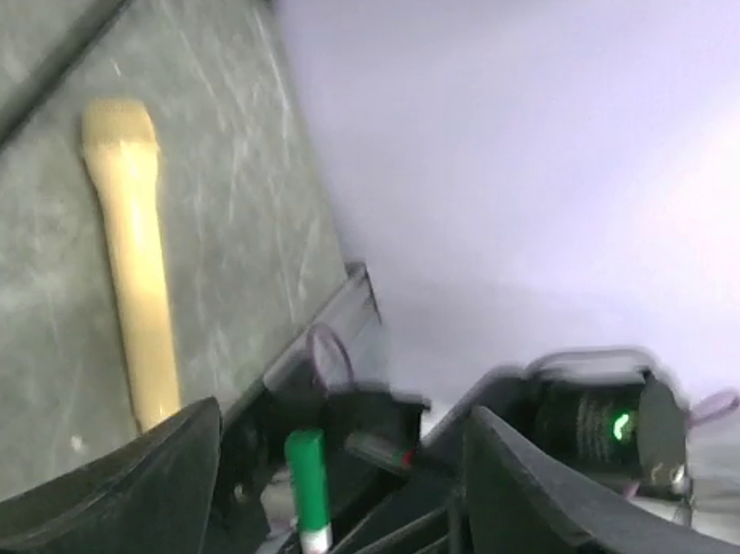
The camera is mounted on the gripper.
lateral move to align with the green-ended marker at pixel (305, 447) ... 0.6 in left.
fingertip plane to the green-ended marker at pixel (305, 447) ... 1.1 in.
